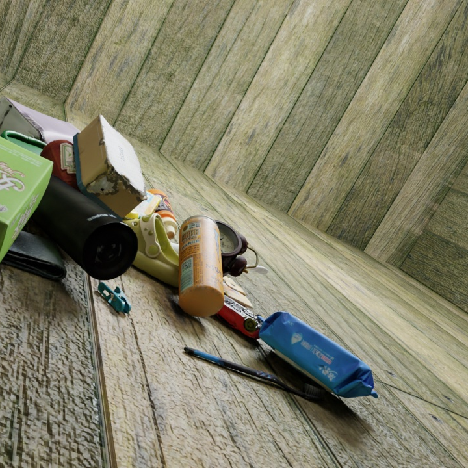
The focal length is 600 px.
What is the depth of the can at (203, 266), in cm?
80.0
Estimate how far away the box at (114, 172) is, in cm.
84.7
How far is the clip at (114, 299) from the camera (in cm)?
67.3
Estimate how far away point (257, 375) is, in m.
0.661
